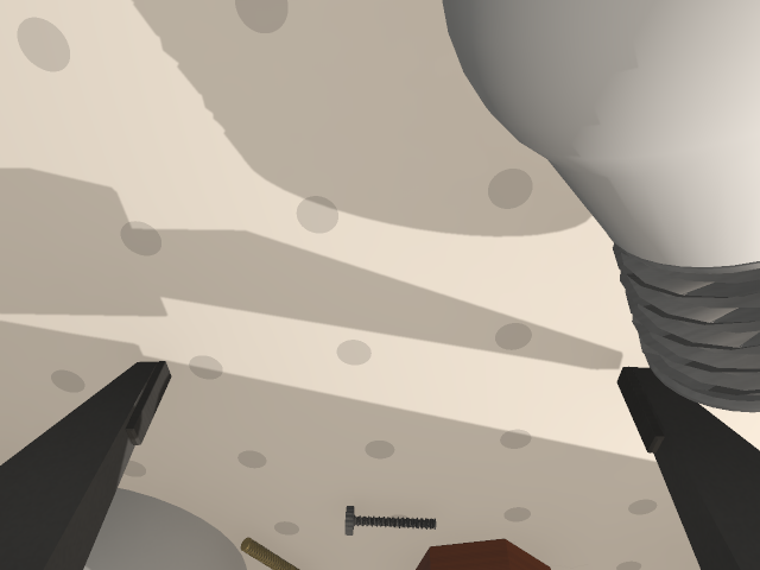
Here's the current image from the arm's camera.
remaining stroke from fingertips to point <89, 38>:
0.005m.
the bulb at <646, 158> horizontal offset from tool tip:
Right by 0.020m.
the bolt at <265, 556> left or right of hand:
Left.
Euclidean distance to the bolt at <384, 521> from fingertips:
0.056m.
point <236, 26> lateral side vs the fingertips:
Left.
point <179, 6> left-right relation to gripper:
Left.
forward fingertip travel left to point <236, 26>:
0.005m.
